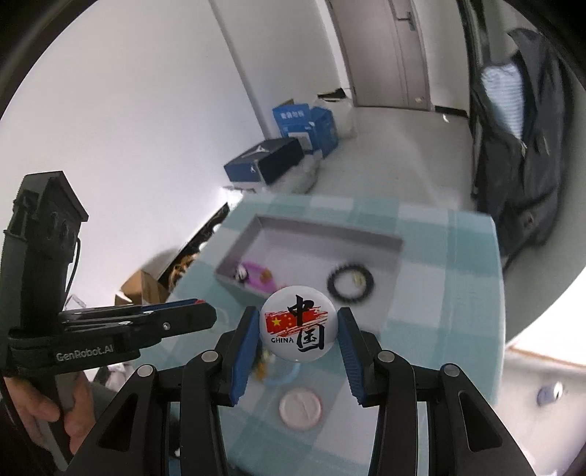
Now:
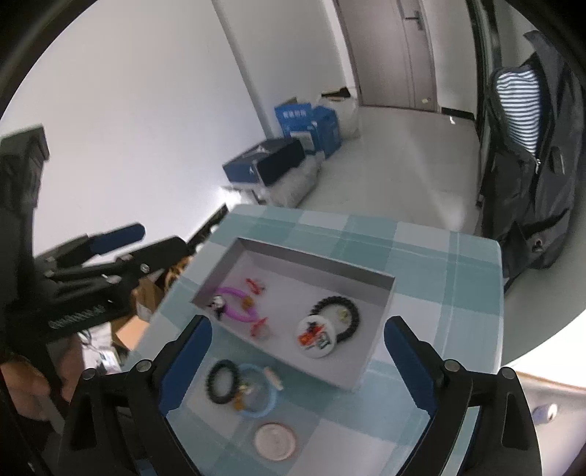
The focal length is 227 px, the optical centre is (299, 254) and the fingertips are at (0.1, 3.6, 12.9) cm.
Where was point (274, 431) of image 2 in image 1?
[298, 396]
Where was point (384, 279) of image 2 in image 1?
[394, 242]
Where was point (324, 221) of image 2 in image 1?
[333, 203]
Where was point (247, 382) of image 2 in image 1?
[269, 350]
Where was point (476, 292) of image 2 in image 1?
[475, 257]
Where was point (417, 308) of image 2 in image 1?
[423, 272]
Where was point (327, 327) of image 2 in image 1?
[343, 292]
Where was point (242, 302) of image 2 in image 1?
[262, 275]
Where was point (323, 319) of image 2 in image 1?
[339, 286]
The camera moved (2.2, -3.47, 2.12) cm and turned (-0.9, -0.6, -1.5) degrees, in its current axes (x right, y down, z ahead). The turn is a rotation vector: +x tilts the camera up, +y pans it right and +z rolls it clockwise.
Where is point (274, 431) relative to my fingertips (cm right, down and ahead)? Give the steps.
Match in image 1: (298, 396)
Lens distortion: too large to triangulate
Estimated depth ≈ 16.4 cm
Right of the camera ≈ -2.4 cm
Down from the camera ≈ 16.7 cm
From the fingertips = (right, down, depth) - fingertips = (-2.4, 16.7, 16.4) - (0.1, 3.6, 12.9) = (-2.5, 13.1, 3.5) cm
Would closing now pinch that exact spot? no
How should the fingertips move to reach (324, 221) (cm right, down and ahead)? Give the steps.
Match in image 1: (333, 203)
Lens distortion: small
Without the rotation = (333, 203) rotated by (0.9, 0.6, 1.5) degrees = (337, 200)
Disparity in y = 200 - 221 = -21 px
Pixels from centre = 200 - 254 = -54 px
Depth = (focal length * move down - pixels from centre * move ahead) / disparity = (227 * (-3.47) - (-54) * 2.12) / (-21) = (-787.69 - (-114.48)) / (-21) = -673.21 / (-21) = 32.1 cm
Right of the camera = (x - centre x) * depth / focal length = (324 - 299) * 32.1 / 227 = 3.5 cm
Down from the camera = (y - centre y) * depth / focal length = (221 - 254) * 32.1 / 227 = -4.7 cm
From the fingertips = (right, down, depth) - fingertips = (3.5, -4.7, 32.1) - (0.1, 3.6, 12.9) = (3.4, -8.3, 19.2) cm
Would closing now pinch that exact spot? no
